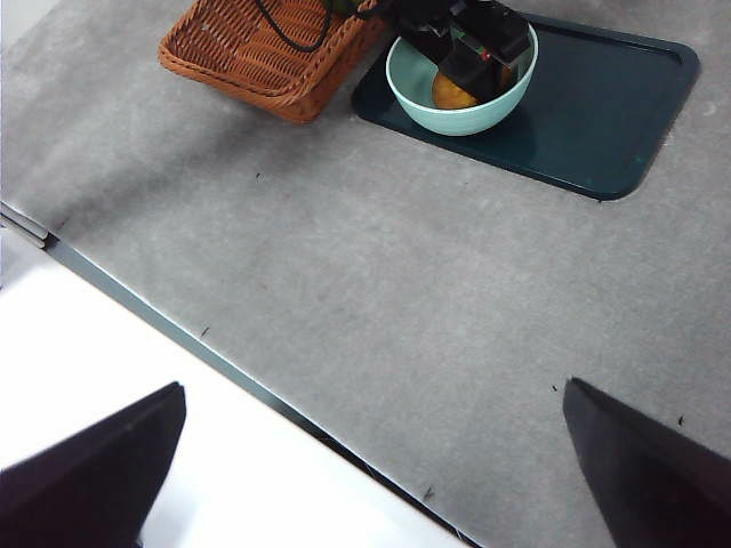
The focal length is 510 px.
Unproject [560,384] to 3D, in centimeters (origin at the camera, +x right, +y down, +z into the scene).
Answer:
(12.2, 7.4, 34.0)

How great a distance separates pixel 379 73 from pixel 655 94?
243 millimetres

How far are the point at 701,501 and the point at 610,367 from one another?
11.08 inches

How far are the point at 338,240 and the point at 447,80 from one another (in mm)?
157

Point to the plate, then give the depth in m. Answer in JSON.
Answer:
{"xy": [617, 114], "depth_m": 0.416}

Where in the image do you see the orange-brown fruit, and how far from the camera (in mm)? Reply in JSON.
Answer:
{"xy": [448, 93], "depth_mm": 418}

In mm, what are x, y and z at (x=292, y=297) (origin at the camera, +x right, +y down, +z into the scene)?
(-66, 20, 418)

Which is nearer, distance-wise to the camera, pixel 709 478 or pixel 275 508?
pixel 709 478

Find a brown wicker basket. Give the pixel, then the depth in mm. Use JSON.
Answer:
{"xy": [264, 51], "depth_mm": 549}

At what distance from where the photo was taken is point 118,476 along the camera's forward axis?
9.6cm

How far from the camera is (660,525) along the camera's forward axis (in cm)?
8.8

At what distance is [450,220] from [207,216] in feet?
0.74

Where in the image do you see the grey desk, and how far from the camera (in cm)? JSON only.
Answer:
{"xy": [344, 263], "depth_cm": 42.1}

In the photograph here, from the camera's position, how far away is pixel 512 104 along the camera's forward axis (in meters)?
0.40

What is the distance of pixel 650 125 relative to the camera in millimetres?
405

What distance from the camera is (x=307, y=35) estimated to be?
0.54 m

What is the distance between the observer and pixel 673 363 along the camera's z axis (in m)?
0.33

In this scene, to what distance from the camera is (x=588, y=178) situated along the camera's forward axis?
0.40m

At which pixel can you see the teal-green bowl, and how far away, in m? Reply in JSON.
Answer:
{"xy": [457, 118], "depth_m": 0.398}

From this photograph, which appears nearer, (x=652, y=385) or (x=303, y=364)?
(x=652, y=385)

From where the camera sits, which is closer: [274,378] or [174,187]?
[274,378]

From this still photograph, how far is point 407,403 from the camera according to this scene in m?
0.36
